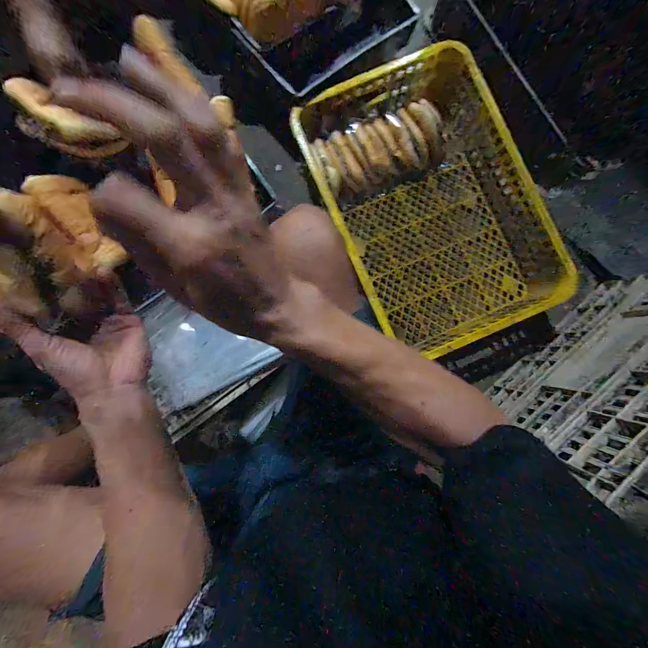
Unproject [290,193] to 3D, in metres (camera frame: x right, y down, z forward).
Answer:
(-0.092, -0.364, 0.823)

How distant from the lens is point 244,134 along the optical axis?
29.79 inches

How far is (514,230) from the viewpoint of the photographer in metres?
0.725

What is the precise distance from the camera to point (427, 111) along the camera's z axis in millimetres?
682

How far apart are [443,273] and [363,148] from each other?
358 mm

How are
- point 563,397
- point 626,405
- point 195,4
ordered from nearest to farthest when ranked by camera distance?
1. point 626,405
2. point 563,397
3. point 195,4

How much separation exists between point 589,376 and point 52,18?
37.82 inches

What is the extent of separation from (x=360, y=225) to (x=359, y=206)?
0.048 m

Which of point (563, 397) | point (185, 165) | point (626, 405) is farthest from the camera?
point (563, 397)

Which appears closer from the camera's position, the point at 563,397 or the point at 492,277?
the point at 563,397

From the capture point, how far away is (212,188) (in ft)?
0.522

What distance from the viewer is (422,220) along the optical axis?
0.754 meters

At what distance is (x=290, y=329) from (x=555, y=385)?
0.616m

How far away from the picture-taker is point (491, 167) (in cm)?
70.4

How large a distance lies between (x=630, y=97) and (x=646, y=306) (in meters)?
0.387

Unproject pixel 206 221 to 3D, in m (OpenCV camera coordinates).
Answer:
(-0.062, -0.054, 0.155)

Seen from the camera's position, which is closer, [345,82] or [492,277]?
[345,82]

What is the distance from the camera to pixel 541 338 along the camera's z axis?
713 mm

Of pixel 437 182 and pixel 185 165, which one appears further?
pixel 437 182

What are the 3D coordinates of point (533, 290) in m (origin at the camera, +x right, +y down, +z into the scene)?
(0.512, -0.083, 0.720)

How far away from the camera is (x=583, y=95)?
58.8 cm

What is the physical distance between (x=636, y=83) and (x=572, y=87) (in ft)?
0.379

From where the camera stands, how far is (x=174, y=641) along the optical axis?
0.688ft
